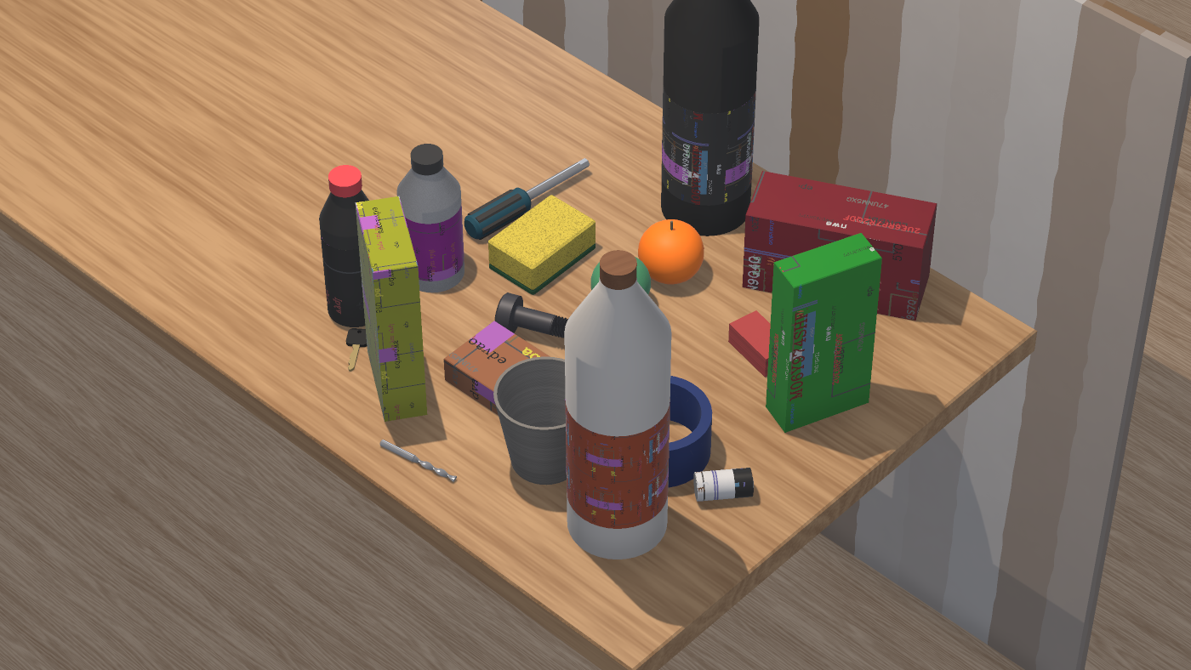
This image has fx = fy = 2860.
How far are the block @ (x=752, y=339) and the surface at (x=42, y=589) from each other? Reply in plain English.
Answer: The real-world distance between the block @ (x=752, y=339) and the surface at (x=42, y=589) is approximately 1.13 meters.
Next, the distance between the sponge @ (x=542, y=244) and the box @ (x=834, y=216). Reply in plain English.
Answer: The vector from the sponge @ (x=542, y=244) to the box @ (x=834, y=216) has a length of 0.28 meters.
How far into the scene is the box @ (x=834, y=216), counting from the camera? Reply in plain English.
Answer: The scene depth at the box @ (x=834, y=216) is 2.66 meters.
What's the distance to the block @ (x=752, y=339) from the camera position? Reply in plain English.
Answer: The camera's distance to the block @ (x=752, y=339) comes out to 2.64 meters.
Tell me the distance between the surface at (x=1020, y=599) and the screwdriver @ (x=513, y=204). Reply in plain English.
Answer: The distance separating the surface at (x=1020, y=599) and the screwdriver @ (x=513, y=204) is roughly 0.84 meters.
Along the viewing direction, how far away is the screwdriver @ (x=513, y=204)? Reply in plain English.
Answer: As far as I can tell, the screwdriver @ (x=513, y=204) is 2.78 meters from the camera.
